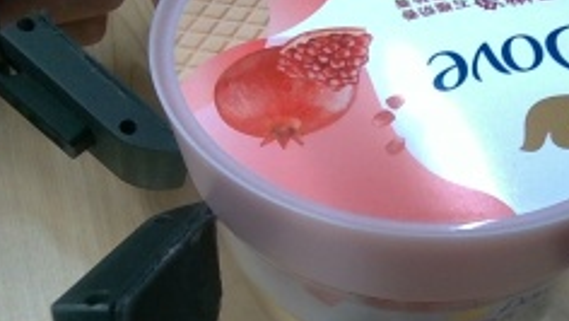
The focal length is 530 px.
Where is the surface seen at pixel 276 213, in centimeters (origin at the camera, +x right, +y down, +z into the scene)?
(-0.1, 0.7, 6.6)

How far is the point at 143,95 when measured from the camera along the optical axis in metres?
0.269

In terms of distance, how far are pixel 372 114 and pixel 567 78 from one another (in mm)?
28

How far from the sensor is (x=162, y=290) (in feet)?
0.237

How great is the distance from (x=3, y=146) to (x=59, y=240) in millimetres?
63

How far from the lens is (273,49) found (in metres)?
0.083

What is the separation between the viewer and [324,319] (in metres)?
0.083

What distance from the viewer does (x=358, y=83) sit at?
2.99 inches

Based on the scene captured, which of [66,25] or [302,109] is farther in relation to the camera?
[66,25]

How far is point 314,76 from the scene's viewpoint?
78 millimetres

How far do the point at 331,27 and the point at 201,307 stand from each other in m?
0.050

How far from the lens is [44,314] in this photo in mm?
196

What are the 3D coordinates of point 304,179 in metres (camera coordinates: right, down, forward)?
(0.003, 0.002, 0.066)

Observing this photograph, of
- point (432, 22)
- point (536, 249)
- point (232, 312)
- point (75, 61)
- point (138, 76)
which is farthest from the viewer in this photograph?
point (138, 76)

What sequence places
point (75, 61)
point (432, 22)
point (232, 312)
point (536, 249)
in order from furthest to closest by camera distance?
point (232, 312) > point (75, 61) > point (432, 22) > point (536, 249)

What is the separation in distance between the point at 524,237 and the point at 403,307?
0.021 meters

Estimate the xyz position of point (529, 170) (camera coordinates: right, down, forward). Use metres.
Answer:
(0.031, 0.001, 0.062)

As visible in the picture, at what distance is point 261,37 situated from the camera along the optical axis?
8.4 cm

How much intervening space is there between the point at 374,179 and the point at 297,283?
0.075 ft

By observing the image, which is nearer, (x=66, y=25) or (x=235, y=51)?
(x=235, y=51)

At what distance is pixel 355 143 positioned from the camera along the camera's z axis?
0.069 meters

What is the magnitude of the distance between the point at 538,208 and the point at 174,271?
0.163ft

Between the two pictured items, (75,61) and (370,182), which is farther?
(75,61)
